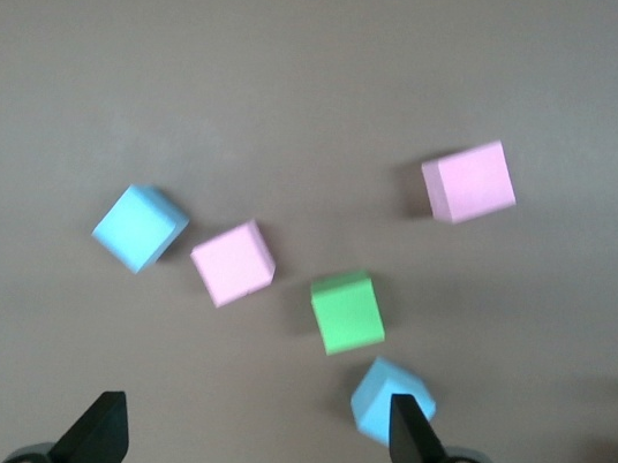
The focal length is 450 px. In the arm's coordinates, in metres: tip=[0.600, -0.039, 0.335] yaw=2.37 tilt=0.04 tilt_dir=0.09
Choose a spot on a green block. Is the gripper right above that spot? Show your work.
Green block: pixel (343, 300)
Where the gripper would land: (285, 270)
Error right in the image ≈ 0.058 m
Error up in the image ≈ -0.021 m
Image right, in the arm's axes = (cos(yaw), sin(yaw)) = (cos(2.37), sin(2.37)) = (-0.717, 0.697)
Image up, in the arm's axes = (-sin(yaw), cos(yaw)) = (-0.697, -0.717)
Move = error right · image right + error up · image up = 0.058 · (-0.717, 0.697) + (-0.021) · (-0.697, -0.717) = (-0.027, 0.055) m
New position = tip + move = (0.600, -0.039) + (-0.027, 0.055) = (0.573, 0.016) m
Distance to move = √((-0.027)² + 0.055²) = 0.061 m
Lined up (within 0.02 m)? 0.061 ≥ 0.02, so no
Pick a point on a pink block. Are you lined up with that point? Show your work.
Pink block: pixel (234, 263)
Where the gripper would land: (285, 270)
Error right in the image ≈ -0.048 m
Error up in the image ≈ 0.018 m
Image right, in the arm's axes = (cos(yaw), sin(yaw)) = (cos(2.37), sin(2.37)) = (-0.717, 0.697)
Image up, in the arm's axes = (-sin(yaw), cos(yaw)) = (-0.697, -0.717)
Move = error right · image right + error up · image up = -0.048 · (-0.717, 0.697) + 0.018 · (-0.697, -0.717) = (0.022, -0.046) m
New position = tip + move = (0.600, -0.039) + (0.022, -0.046) = (0.622, -0.085) m
Distance to move = √(0.022² + (-0.046)²) = 0.051 m
Lined up (within 0.02 m)? 0.051 ≥ 0.02, so no
